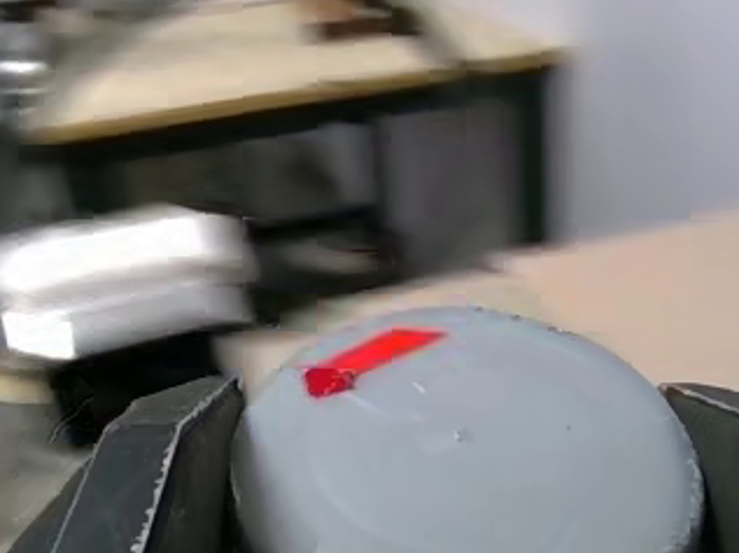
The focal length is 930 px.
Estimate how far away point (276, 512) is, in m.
0.086
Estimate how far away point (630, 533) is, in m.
0.084
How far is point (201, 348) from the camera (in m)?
0.183
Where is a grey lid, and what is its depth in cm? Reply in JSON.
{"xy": [462, 498], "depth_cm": 8.6}
